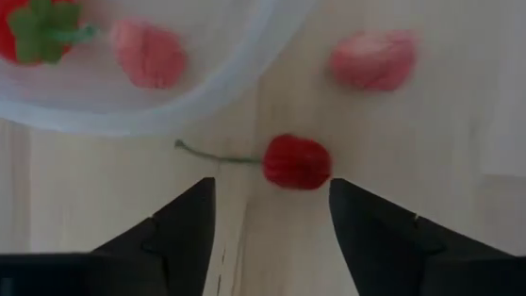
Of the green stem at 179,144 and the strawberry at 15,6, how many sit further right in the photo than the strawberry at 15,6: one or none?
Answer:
one
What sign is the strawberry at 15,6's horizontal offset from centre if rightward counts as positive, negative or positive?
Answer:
negative
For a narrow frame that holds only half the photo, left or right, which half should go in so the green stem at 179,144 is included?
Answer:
left
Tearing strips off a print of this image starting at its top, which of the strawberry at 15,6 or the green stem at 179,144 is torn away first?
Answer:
the strawberry
